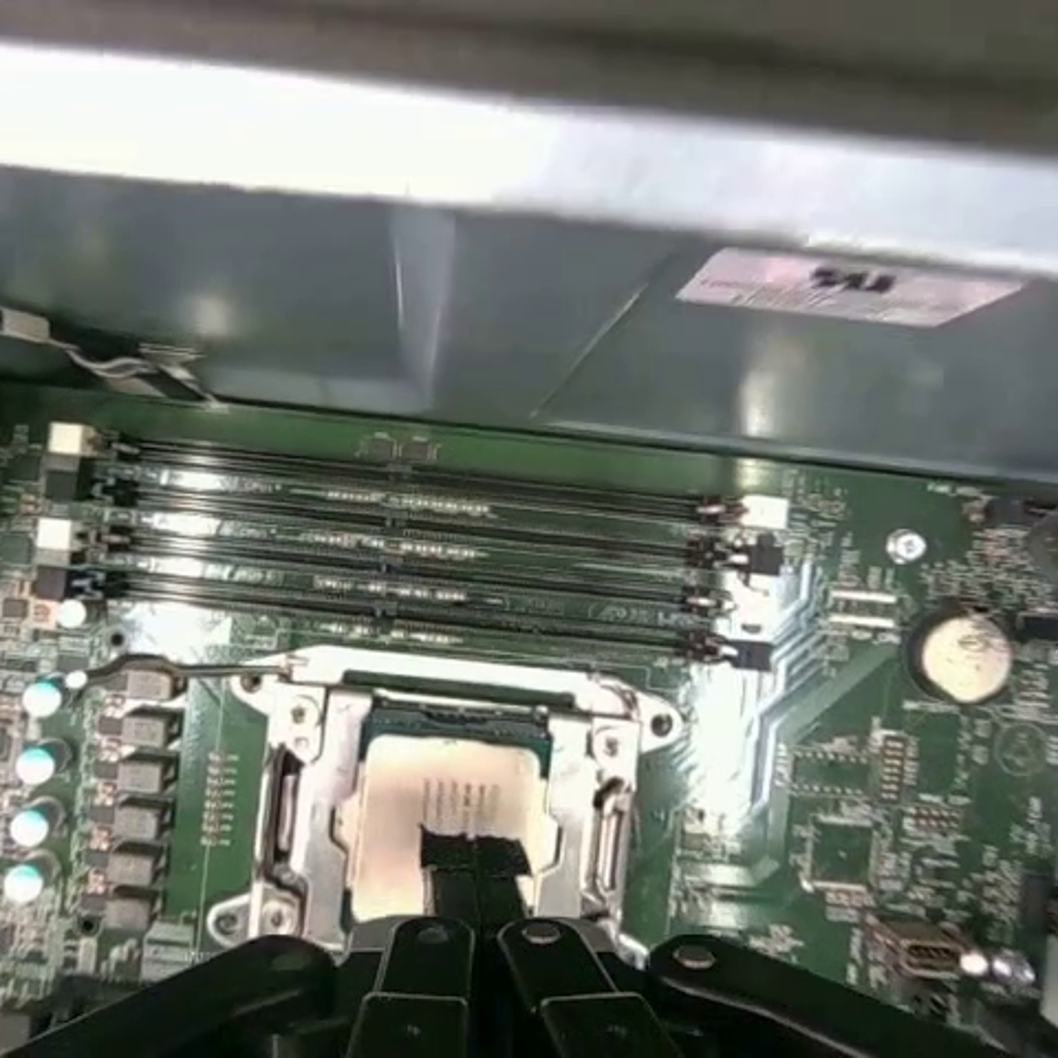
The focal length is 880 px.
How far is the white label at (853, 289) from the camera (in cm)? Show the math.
Actual size ≈ 3.0 cm
Opposite edges: (698, 273), (985, 304)
Size in pixels = √((985 − 698)² + (304 − 273)²) = 289 px
Depth = focal length × actual size / size in pixels = 880 × 3.0 / 289 = 9.1 cm
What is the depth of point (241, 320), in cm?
15.0
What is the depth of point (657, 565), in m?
0.20
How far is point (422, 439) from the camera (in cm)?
20.2
